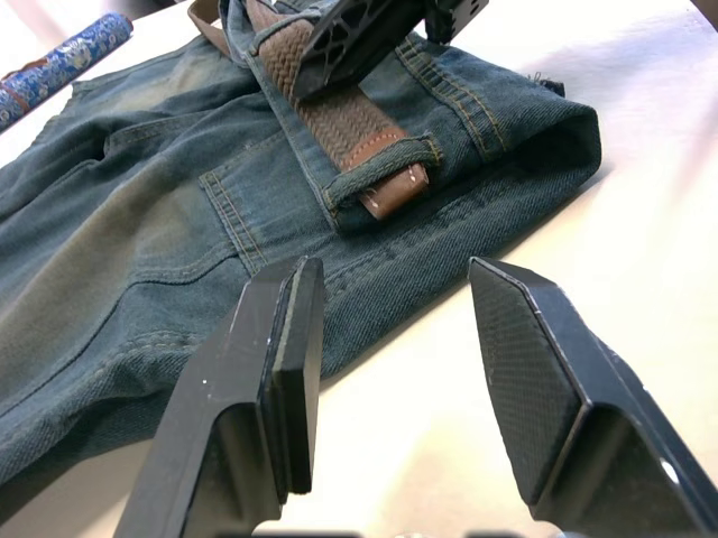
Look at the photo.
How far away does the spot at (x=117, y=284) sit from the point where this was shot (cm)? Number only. 22.3
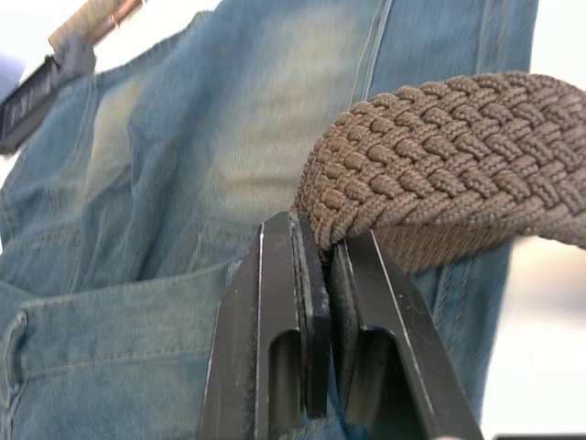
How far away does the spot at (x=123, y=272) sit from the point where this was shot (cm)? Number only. 21.9
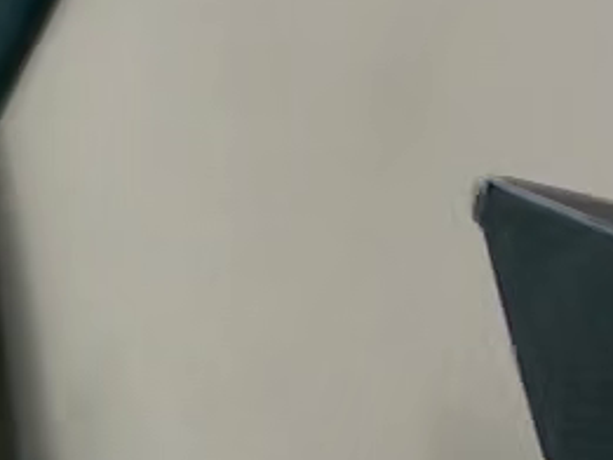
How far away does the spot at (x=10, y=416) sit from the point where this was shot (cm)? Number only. 17.8
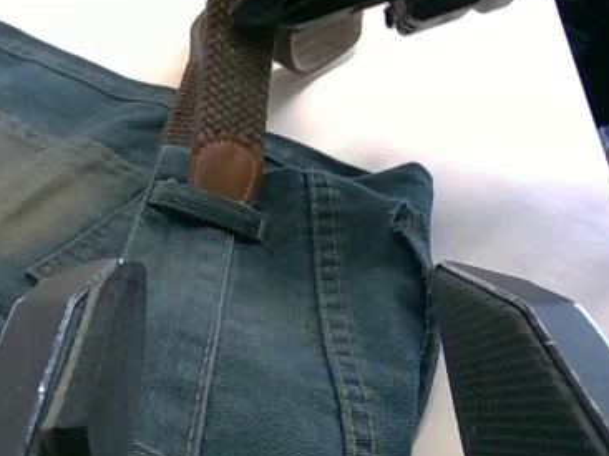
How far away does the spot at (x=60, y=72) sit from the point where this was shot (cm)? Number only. 38.4
